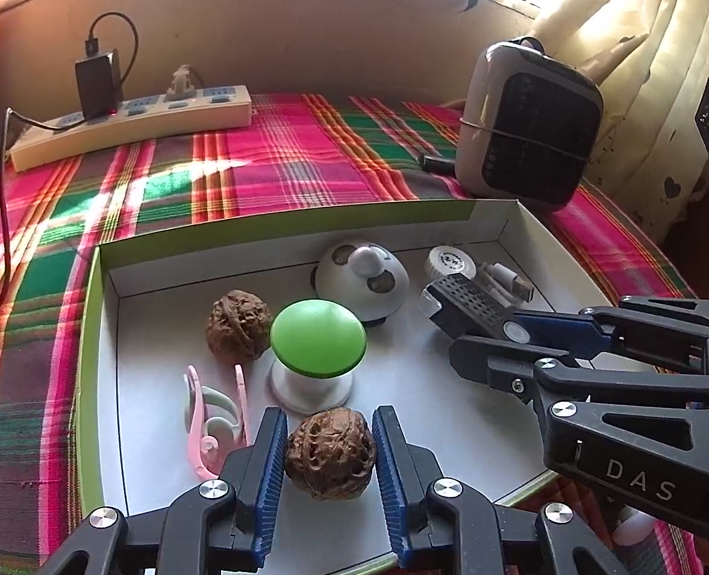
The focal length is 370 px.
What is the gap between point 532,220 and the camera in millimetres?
212

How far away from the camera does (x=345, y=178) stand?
0.892ft

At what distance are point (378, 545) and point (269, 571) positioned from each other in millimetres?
38

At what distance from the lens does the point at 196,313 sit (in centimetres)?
15.9

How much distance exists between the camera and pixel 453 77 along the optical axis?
0.498 metres

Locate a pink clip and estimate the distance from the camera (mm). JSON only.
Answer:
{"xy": [214, 417], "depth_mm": 118}

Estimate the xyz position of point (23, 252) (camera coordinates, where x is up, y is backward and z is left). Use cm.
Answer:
(3.0, -16.9, 21.3)

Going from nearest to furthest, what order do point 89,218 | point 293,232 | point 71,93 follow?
1. point 293,232
2. point 89,218
3. point 71,93

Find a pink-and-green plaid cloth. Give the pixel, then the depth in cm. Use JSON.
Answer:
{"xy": [237, 168], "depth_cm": 26.2}

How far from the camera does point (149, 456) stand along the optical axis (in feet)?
0.360

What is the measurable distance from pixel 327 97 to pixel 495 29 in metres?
0.302

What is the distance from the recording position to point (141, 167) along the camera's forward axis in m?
0.253

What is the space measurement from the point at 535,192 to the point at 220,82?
407 millimetres

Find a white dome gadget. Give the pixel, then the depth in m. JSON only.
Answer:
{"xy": [362, 281], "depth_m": 0.166}

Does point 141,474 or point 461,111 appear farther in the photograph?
point 461,111

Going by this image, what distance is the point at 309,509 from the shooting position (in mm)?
110

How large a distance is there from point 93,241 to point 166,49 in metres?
0.349

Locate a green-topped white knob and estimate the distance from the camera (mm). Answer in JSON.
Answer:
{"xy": [317, 351], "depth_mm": 121}

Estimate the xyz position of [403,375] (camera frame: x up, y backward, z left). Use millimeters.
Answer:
(-38, -156, -22)

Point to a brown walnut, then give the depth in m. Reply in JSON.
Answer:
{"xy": [329, 452], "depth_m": 0.096}

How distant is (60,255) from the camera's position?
172 millimetres

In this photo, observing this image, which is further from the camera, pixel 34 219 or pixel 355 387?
pixel 34 219
